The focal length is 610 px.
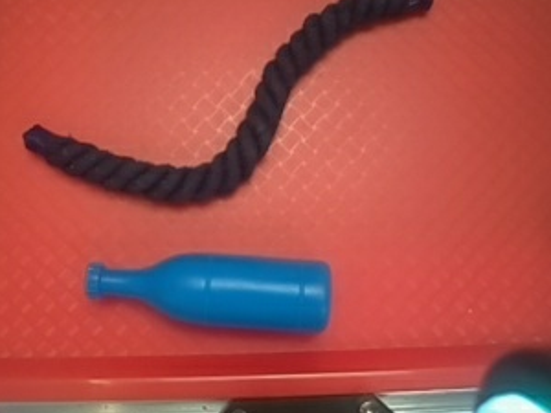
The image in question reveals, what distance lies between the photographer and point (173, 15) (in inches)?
12.10

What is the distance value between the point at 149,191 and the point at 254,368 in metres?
0.098

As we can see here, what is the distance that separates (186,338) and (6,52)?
17.0 cm

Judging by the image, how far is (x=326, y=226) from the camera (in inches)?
11.74

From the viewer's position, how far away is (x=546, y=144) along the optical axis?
310mm

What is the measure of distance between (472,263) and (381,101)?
9.2 centimetres

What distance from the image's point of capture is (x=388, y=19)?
0.313 meters

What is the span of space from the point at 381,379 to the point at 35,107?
21.4 centimetres

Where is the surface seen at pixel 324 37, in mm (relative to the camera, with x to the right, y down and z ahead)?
(24, -84, 303)

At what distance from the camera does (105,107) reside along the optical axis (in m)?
0.300

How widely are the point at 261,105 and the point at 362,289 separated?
4.00 inches

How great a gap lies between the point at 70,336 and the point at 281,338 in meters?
0.102

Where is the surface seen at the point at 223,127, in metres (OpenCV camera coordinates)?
(-0.026, -0.039, 0.302)

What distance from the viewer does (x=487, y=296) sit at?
0.299 m

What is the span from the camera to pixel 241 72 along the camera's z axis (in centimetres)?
30.5

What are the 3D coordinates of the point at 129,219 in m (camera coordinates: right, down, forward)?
(-0.071, 0.006, 0.294)

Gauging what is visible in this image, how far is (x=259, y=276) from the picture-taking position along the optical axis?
273 millimetres

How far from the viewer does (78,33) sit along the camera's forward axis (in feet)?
0.997
